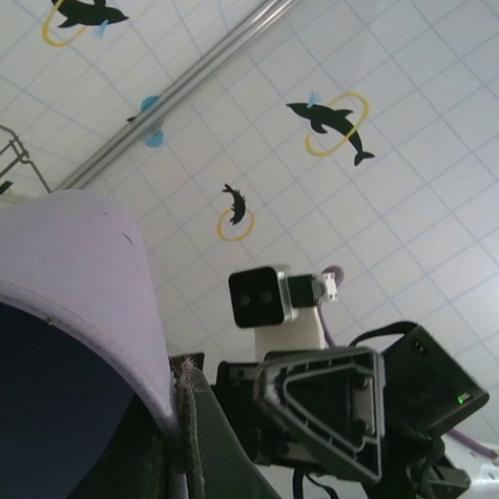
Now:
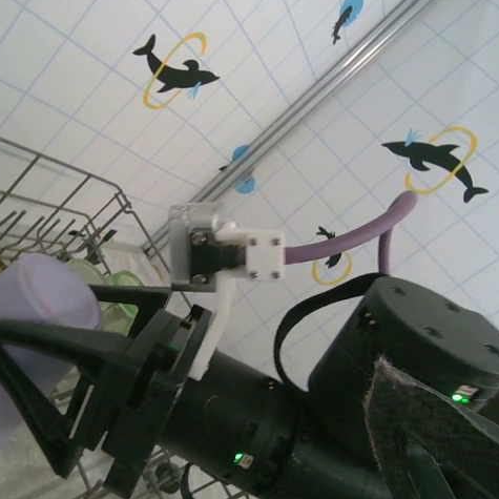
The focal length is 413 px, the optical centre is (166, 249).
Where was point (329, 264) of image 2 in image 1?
[233, 221]
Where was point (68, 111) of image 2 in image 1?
out of view
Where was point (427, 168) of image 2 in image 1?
[325, 131]
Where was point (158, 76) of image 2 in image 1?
[59, 7]
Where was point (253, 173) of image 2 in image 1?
[162, 126]
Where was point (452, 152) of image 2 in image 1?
[347, 117]
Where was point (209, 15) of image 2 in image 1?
out of view
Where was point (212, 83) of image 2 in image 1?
[121, 23]
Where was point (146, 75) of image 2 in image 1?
[45, 5]
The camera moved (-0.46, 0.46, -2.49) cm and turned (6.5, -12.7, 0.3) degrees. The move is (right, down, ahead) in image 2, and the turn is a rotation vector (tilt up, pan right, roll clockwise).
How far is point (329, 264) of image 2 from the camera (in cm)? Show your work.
In image 1: (233, 221)
Lens distortion: small
With the camera's turn undone = (233, 221) rotated by (-6.5, 12.7, -0.3) degrees = (332, 267)
Disparity in x = 332 - 329 = 3 px, too small to triangulate
Depth by eye ≈ 81.9 cm
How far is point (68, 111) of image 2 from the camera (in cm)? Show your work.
In image 1: out of view, so can't triangulate
Depth by eye ≈ 55.8 cm
